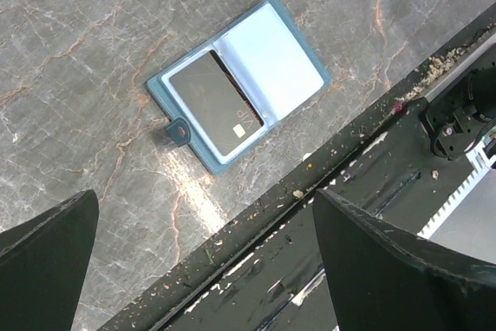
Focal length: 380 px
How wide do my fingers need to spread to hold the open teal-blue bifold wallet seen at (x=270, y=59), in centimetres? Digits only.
10.1

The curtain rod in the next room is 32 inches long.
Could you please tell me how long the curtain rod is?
The curtain rod is 32 inches long.

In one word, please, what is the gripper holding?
Nothing

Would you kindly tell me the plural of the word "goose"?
It's "geese".

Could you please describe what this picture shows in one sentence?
An open blue wallet with a dark card in it lies on a grey, marbled surface, with two black gripper fingers at the bottom of the view.

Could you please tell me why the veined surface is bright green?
It's grey, not green.

